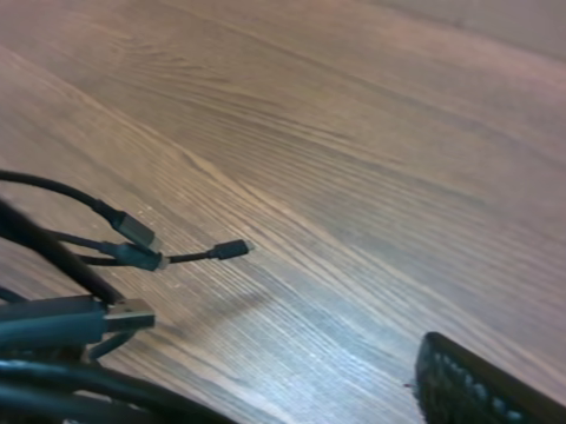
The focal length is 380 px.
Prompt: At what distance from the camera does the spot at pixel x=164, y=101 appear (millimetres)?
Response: 493 millimetres

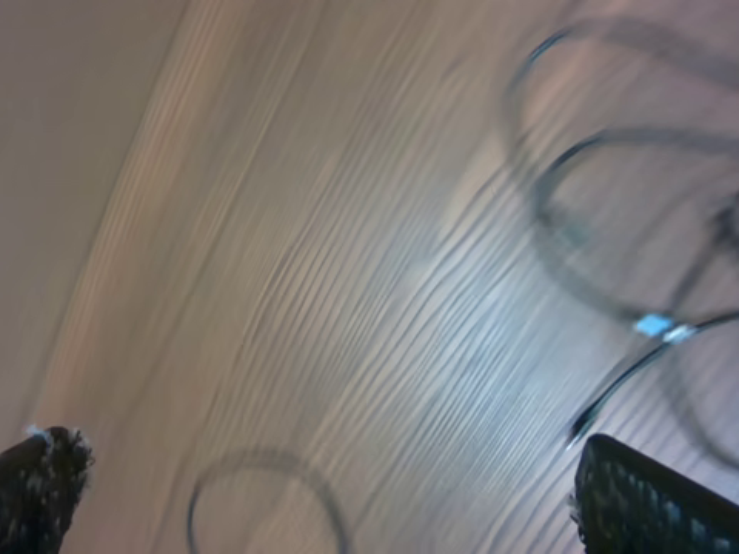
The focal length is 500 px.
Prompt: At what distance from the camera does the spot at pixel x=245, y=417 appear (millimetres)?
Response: 506 millimetres

